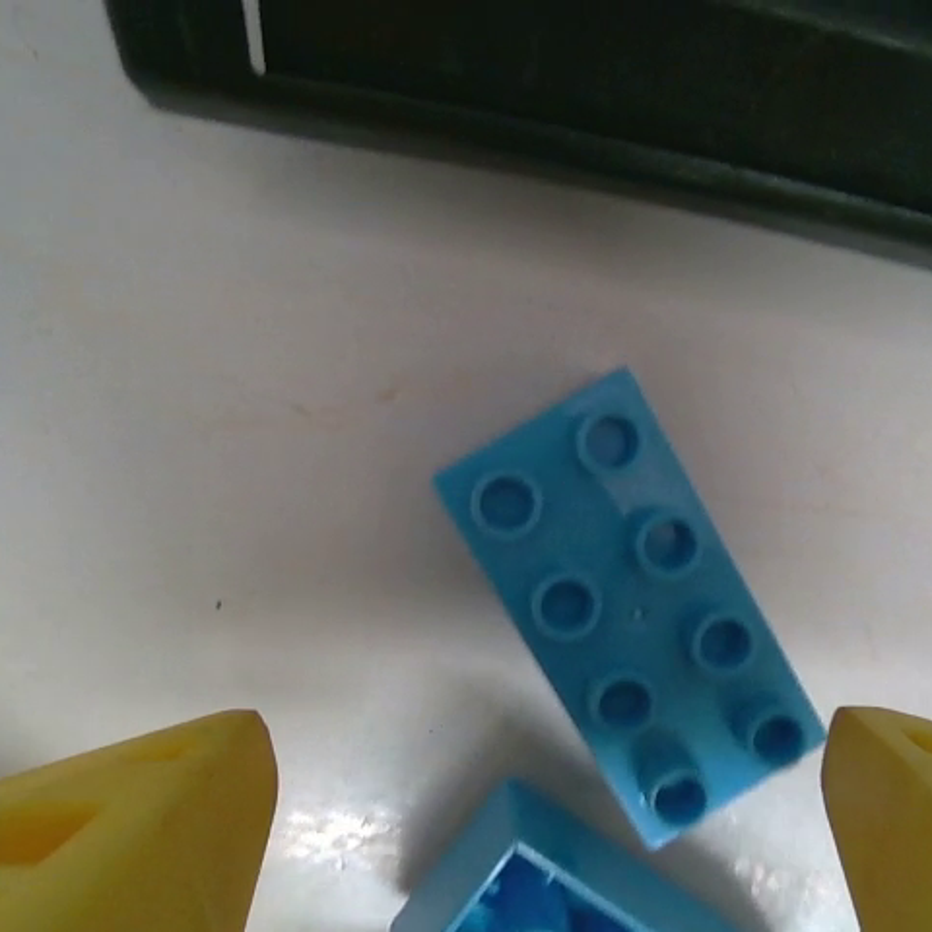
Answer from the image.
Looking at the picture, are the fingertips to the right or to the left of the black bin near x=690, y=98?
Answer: left
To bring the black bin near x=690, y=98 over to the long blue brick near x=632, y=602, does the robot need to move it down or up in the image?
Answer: down
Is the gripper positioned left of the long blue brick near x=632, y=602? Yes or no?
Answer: yes
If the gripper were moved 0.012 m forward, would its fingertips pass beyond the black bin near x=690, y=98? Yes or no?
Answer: no
